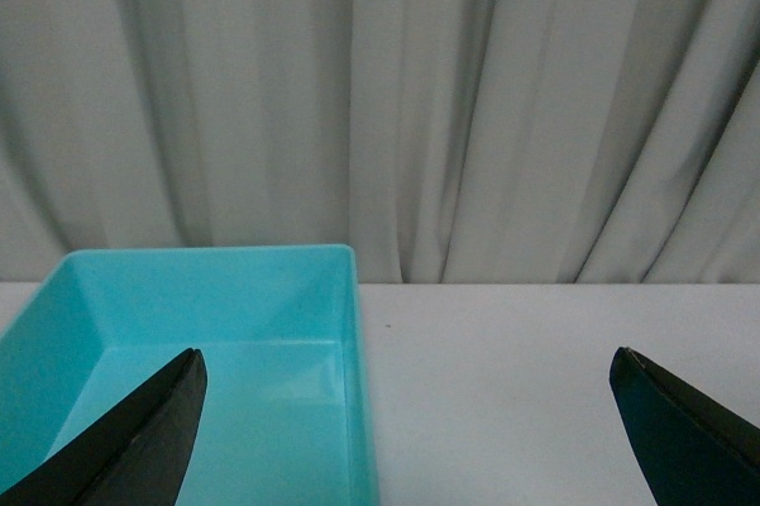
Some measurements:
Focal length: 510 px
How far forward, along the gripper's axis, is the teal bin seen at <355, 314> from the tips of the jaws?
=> 20.9 cm
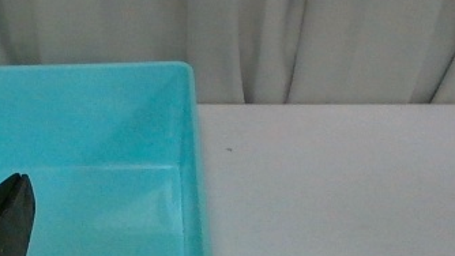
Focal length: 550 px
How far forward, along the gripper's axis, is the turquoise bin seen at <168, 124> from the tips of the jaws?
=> 29.8 cm
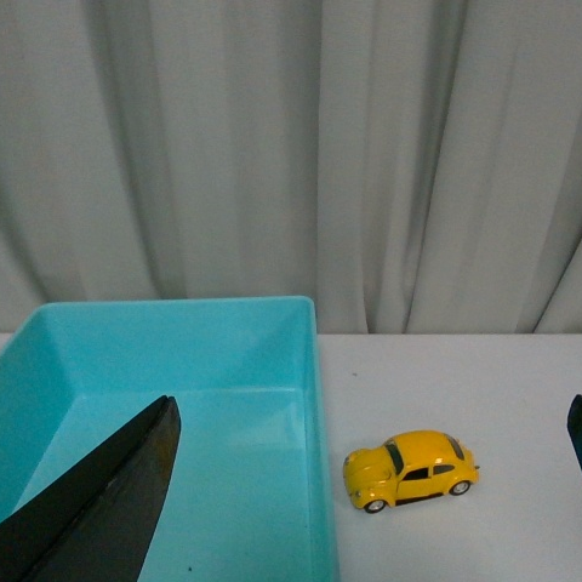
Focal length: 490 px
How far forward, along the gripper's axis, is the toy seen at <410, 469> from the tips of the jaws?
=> 17.0 cm
